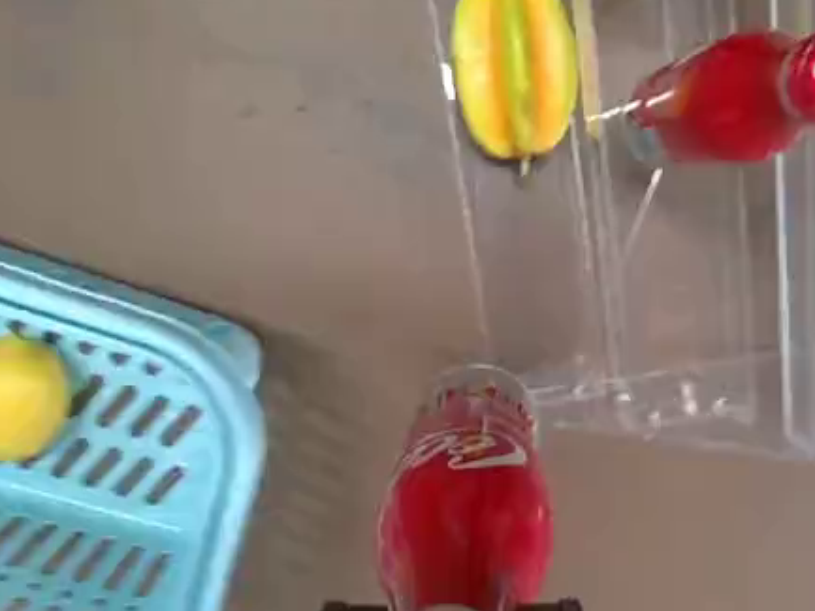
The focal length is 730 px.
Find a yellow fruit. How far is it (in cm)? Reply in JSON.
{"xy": [12, 393], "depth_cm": 43.2}
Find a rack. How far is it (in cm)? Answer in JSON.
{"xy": [721, 410], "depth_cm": 53.3}
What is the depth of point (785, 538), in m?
0.573
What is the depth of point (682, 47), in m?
0.461
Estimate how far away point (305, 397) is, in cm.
50.6
